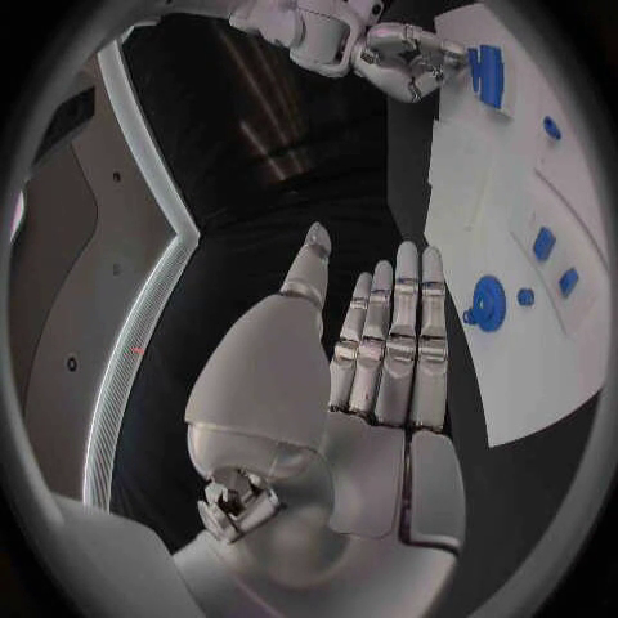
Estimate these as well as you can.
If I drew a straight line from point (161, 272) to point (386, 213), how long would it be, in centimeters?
About 190 centimeters apart.

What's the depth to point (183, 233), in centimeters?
Roughly 146 centimeters.

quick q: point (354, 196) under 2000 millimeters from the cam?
yep

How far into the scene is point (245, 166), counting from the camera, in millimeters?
Roughly 1109 millimeters.

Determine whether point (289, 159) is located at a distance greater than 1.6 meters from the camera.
nope

